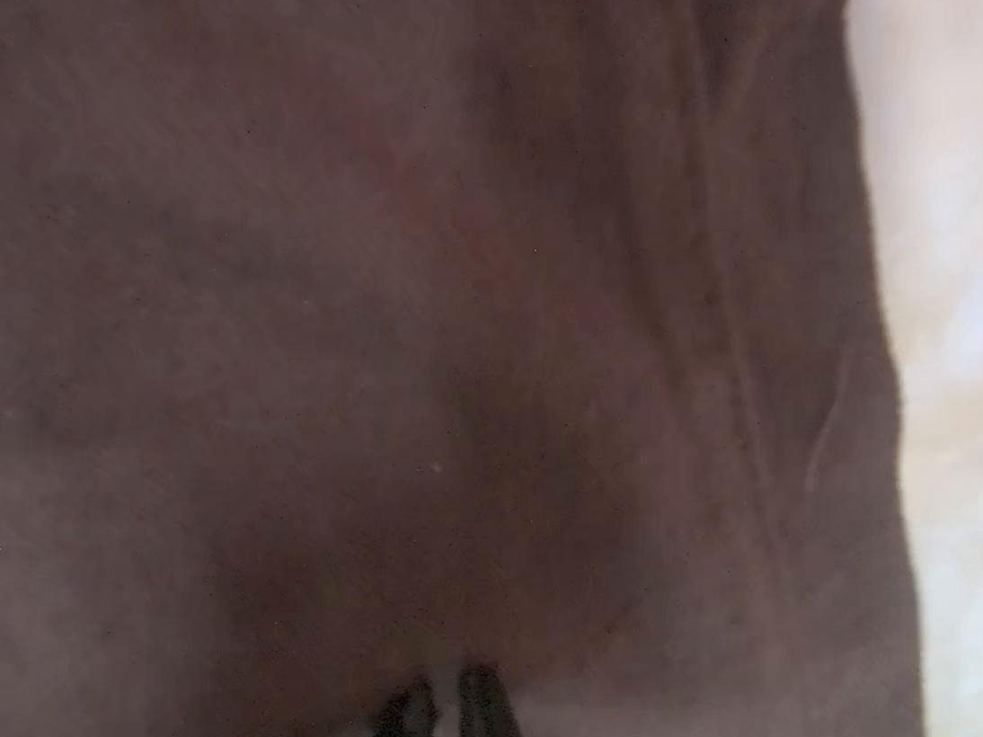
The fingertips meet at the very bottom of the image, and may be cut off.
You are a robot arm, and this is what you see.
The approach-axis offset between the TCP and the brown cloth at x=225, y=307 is 0.8 centimetres.
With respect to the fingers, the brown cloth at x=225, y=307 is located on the left.
